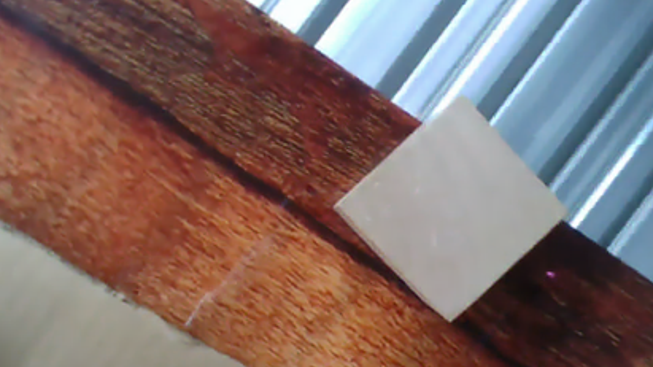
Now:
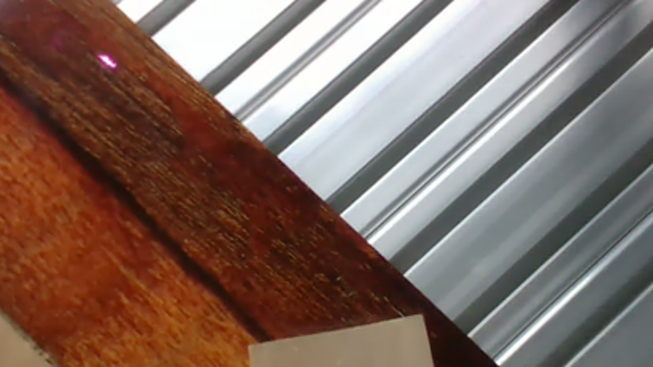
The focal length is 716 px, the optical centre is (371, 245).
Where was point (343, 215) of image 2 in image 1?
[396, 100]
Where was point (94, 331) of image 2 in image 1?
[164, 262]
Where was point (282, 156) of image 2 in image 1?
[319, 46]
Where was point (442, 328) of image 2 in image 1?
hidden
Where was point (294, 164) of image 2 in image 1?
[334, 53]
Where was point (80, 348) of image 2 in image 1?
[153, 282]
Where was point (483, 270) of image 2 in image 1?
[543, 135]
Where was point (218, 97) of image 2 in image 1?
out of view
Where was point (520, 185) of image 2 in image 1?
[568, 40]
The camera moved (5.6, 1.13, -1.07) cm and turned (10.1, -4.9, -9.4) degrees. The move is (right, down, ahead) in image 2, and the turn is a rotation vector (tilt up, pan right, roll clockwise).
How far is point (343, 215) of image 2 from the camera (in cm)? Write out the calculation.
Same point in image 1: (396, 100)
Lens distortion: small
Without the rotation = (396, 100) rotated by (-10.1, 4.9, 9.4) degrees = (469, 238)
Shift in x = 469 - 343 = 126 px
Pixels from centre = 469 - 371 = 98 px
Depth = (focal length * move right - pixels from centre * move ahead) / shift = (716 * 5.6 - 98 * (-1.07)) / 126 = (4009.6 - (-104.86)) / 126 = 4114.46 / 126 = 32.7 cm
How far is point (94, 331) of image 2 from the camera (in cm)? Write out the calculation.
Same point in image 1: (164, 262)
Lens distortion: small
Without the rotation = (164, 262) rotated by (-10.1, 4.9, 9.4) degrees = (216, 359)
Shift in x = 216 - 94 = 122 px
Pixels from centre = 216 - 371 = -155 px
Depth = (focal length * move right - pixels from centre * move ahead) / shift = (716 * 5.6 - (-155) * (-1.07)) / 122 = (4009.6 - 165.85) / 122 = 3843.75 / 122 = 31.5 cm
